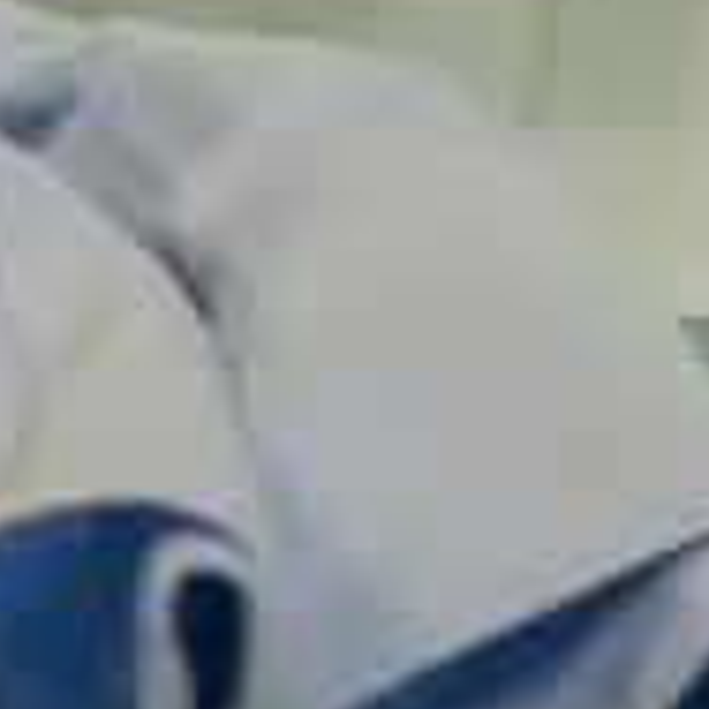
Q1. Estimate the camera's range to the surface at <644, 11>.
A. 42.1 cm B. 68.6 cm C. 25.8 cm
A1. A

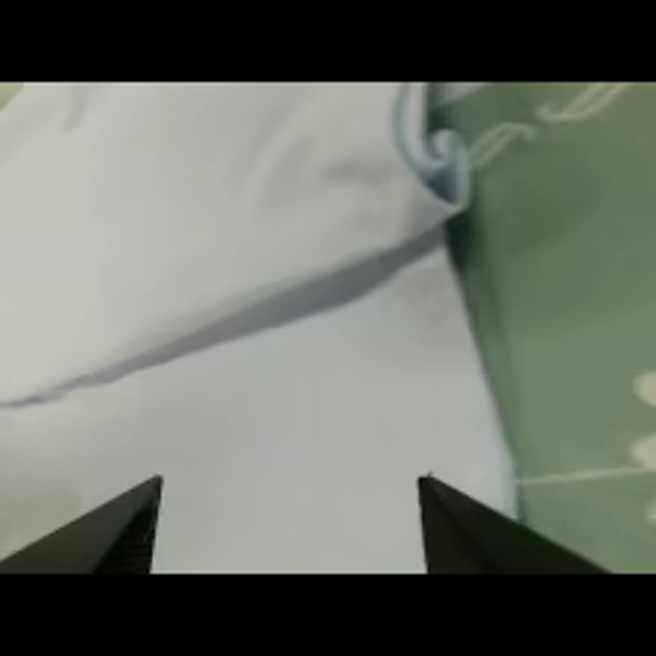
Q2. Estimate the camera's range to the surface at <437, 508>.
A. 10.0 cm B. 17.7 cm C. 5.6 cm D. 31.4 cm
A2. B

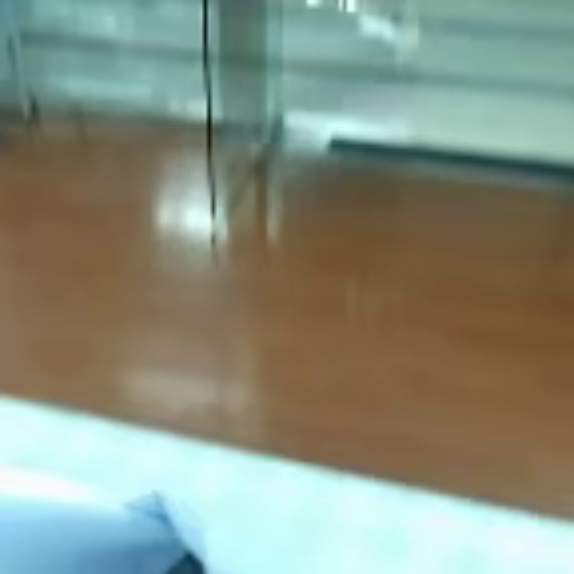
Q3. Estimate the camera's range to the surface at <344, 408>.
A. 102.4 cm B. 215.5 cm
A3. B

